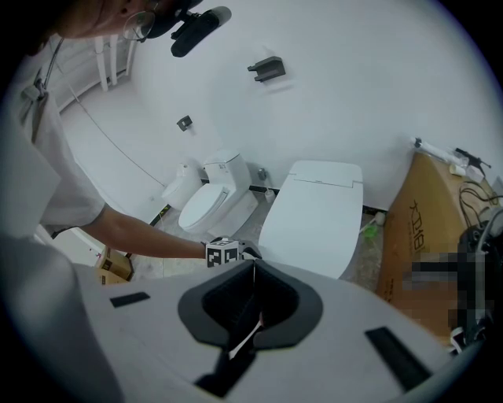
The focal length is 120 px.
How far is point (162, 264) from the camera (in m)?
1.278
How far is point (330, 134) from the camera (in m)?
0.579
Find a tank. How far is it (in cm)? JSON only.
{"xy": [225, 167], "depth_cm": 89.6}
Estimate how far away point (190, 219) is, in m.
0.838
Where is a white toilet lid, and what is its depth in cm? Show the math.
Position in the image: (210, 196)
Endpoints: (181, 226), (222, 185)
Size in the image = sqrt((222 - 181)^2 + (226 - 185)^2) = 58 px
Real size: about 45.9 cm
Distance from the camera = focal length * real size / size in the image = 120 * 45.9 / 58 = 95.0 cm
